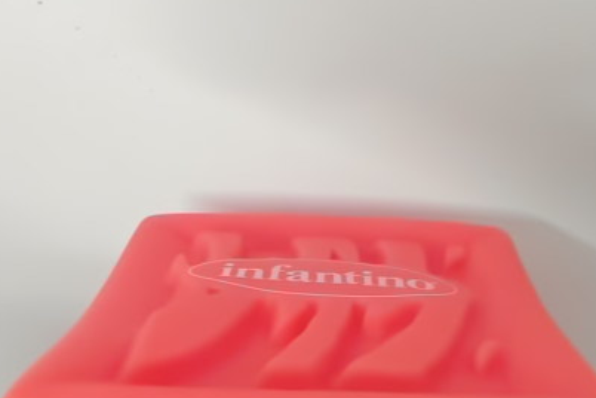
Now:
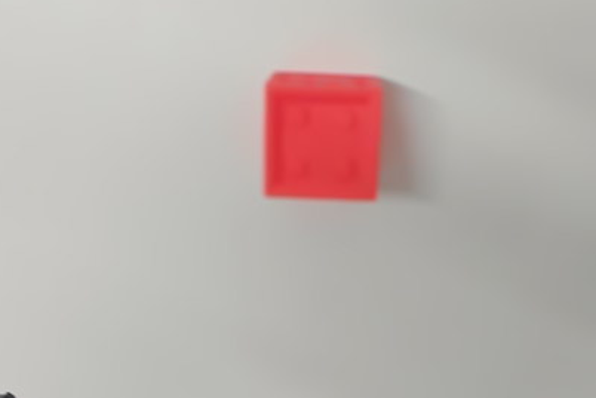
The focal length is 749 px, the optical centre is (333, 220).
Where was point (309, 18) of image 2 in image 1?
[270, 34]
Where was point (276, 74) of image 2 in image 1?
[158, 225]
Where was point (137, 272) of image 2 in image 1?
out of view
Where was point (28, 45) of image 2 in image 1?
out of view
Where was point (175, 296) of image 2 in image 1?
out of view
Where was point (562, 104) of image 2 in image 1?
out of view
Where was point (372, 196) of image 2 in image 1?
out of view
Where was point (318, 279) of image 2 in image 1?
out of view
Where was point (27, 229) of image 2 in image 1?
out of view
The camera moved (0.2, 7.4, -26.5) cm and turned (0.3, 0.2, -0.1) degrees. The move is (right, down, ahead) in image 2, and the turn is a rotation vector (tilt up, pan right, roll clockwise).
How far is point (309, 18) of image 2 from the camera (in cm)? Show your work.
Match in image 1: (270, 34)
Lens distortion: small
Without the rotation = (270, 34) rotated by (-0.3, -0.2, 0.1) degrees = (268, 38)
Parallax in x = 268 − 309 = -41 px
Pixels from centre = 268 − 333 = -65 px
Depth = (focal length × move right − pixels from centre × move ahead) / parallax = (749 × 0.2 − (-65) × (-26.5)) / (-41) = (149.8 − 1722.5) / (-41) = -1572.7 / (-41) = 38.4 cm
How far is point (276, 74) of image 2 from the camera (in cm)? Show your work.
Match in image 1: (158, 225)
Lens distortion: small
Without the rotation = (158, 225) rotated by (-0.3, -0.2, 0.1) degrees = (155, 229)
Parallax in y = 229 − 74 = 155 px
Pixels from centre = 229 − 220 = 9 px
Depth = (focal length × move down − pixels from centre × move ahead) / parallax = (749 × 7.4 − 9 × (-26.5)) / 155 = (5542.6 − (-238.5)) / 155 = 5781.1 / 155 = 37.3 cm
